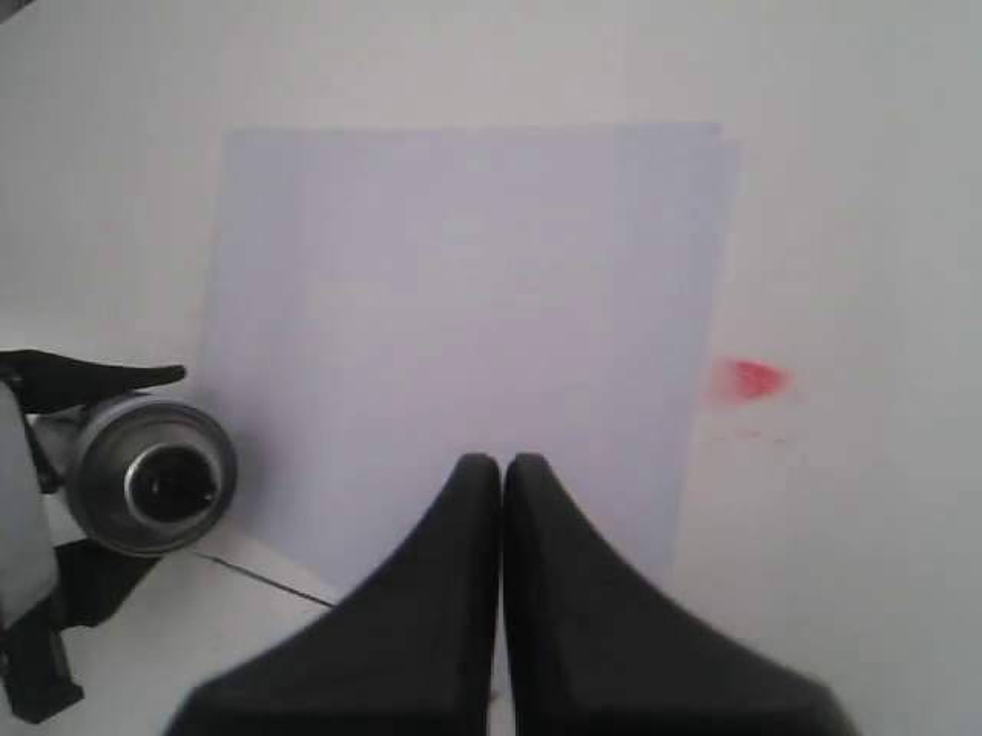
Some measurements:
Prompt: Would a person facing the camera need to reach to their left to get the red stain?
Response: Yes.

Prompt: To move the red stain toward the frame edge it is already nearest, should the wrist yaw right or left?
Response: Left.

